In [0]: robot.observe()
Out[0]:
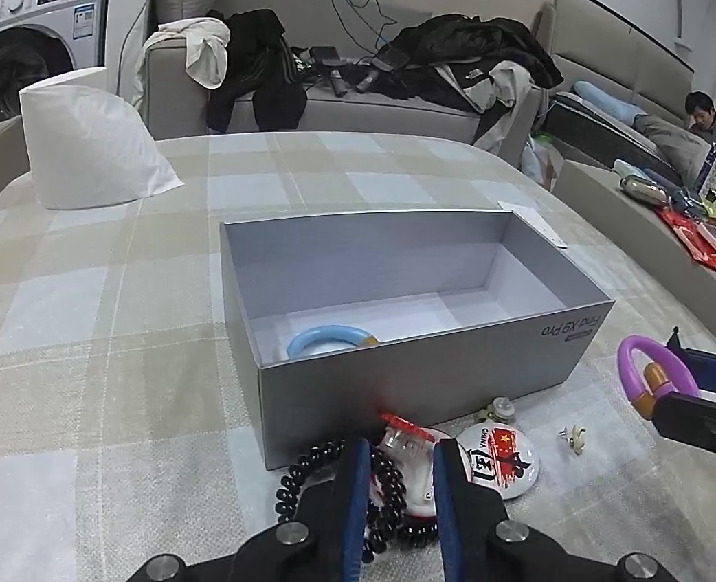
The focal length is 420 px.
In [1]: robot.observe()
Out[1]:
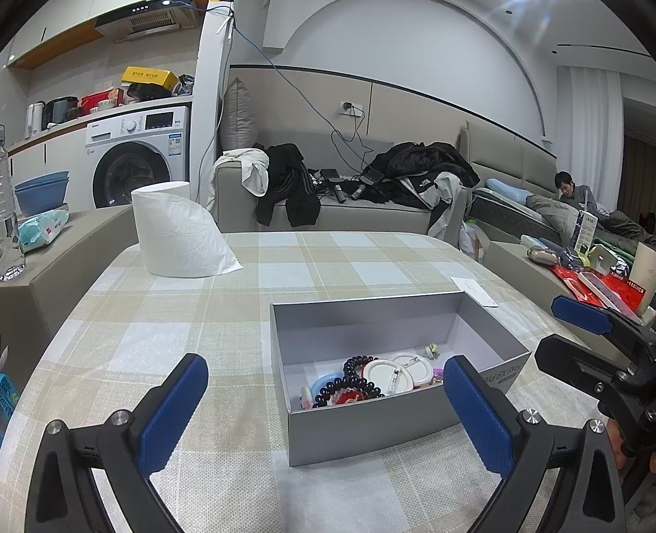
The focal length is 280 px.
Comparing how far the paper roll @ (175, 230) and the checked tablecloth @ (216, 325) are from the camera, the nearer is the checked tablecloth.
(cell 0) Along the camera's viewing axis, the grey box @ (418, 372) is 15.8 cm out.
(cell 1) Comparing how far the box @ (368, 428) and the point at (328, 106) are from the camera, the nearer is the box @ (368, 428).
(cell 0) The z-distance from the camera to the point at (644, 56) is 196.1 cm.
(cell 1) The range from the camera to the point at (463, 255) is 53.0 cm.
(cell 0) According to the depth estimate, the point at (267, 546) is 6.9 cm from the camera.
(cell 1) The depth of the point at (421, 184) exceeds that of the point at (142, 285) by 110.2 cm.
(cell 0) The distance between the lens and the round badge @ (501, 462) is 17.0 cm.
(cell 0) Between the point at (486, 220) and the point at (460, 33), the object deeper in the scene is the point at (460, 33).
